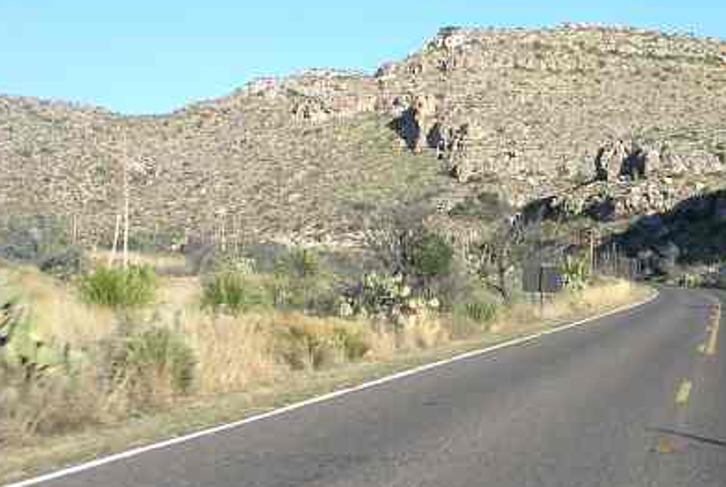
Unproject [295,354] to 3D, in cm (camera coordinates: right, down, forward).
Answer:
(-115, 190, 1786)

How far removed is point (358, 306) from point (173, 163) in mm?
51576

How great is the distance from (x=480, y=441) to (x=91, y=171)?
5835 cm

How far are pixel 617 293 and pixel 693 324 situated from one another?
59.4 feet

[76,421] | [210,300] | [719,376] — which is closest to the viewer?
[76,421]

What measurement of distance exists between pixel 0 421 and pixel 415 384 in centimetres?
664

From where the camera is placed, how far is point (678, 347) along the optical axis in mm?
23620

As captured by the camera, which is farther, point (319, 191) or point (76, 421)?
point (319, 191)

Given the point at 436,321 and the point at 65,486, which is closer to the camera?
the point at 65,486

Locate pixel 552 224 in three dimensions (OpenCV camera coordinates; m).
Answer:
(10.88, -1.06, 59.80)

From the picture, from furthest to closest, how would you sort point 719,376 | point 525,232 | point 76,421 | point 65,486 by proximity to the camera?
1. point 525,232
2. point 719,376
3. point 76,421
4. point 65,486

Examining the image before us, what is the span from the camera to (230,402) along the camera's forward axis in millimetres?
13131

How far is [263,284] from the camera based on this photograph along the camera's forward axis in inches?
1104

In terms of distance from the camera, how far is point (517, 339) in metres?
24.9

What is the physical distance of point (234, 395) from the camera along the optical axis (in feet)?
45.9

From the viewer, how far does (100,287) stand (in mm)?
21419

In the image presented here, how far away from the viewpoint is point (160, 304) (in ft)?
74.1

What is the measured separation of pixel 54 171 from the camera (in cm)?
6413

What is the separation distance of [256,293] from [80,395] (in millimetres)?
14045

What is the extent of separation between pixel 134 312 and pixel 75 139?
58415 millimetres

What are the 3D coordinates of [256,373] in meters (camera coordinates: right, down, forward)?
(-1.60, 1.95, 15.78)

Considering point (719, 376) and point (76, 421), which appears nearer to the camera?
point (76, 421)

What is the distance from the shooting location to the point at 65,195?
59407 millimetres
